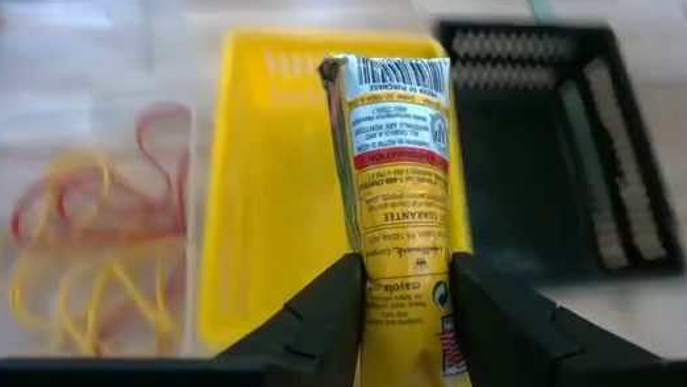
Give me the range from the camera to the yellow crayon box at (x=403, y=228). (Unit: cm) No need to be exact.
9 cm, roughly.

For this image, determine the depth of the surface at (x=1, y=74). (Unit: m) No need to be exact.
It's 0.26 m away.

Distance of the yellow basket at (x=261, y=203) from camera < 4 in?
no

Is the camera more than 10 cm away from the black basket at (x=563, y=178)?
yes

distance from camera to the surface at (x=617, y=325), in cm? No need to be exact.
Its depth is about 24 cm.

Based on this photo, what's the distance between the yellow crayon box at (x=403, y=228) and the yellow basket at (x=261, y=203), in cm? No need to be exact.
My estimate is 16 cm.

